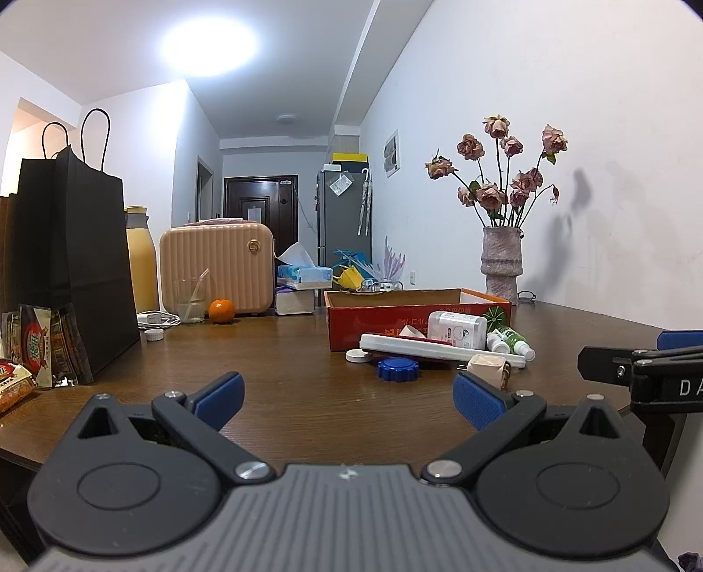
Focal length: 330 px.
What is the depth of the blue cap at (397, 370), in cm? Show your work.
True span ~ 5.1 cm
Opposite edges: (377, 370), (418, 370)
Span in pixels = 418 - 377 = 41 px
Depth = focal length * true span / span in pixels = 330 * 5.1 / 41 = 41.0 cm
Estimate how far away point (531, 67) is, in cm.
84.7
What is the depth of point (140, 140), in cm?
244.9
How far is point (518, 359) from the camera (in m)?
0.395
